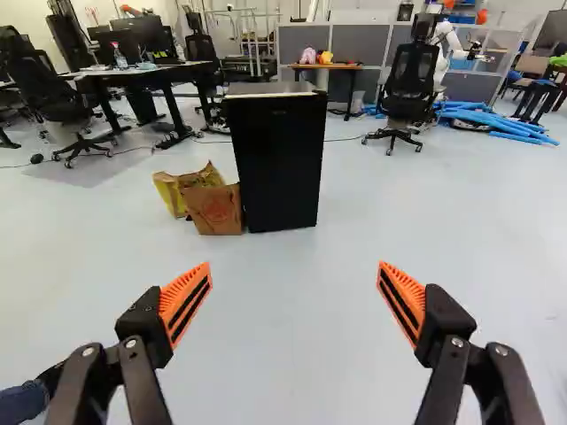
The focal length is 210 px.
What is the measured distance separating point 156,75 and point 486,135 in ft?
12.82

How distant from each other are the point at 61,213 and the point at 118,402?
153.6 cm

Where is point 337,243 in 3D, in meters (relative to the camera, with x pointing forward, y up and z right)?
(1.281, -0.128, 0.271)

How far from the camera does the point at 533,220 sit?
1443 mm

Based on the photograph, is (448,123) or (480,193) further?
(448,123)

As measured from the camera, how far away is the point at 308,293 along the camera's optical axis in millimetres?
1027

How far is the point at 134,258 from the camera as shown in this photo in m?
1.20

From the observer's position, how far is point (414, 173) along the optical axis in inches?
76.65

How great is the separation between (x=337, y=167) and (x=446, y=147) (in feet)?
4.69

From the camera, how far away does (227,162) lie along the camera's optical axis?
2159mm

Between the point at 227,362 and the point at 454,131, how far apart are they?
11.986ft

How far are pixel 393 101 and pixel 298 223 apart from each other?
5.831 feet

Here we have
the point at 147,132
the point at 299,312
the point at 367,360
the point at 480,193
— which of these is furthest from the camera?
the point at 147,132

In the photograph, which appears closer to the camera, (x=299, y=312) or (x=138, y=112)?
(x=299, y=312)

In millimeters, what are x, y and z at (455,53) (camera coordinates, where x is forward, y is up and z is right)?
(2254, 1857, 1798)

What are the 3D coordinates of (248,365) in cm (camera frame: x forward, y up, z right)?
(79.9, -54.7, -16.8)

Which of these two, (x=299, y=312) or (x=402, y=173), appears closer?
(x=299, y=312)

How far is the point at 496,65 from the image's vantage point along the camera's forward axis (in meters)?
2.74

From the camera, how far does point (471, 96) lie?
3062 mm

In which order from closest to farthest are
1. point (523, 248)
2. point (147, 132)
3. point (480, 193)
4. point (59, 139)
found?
point (523, 248)
point (480, 193)
point (59, 139)
point (147, 132)

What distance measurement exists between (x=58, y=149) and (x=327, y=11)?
4.58 m

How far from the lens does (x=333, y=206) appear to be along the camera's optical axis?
5.109ft

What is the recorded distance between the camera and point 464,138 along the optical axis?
2.64 m
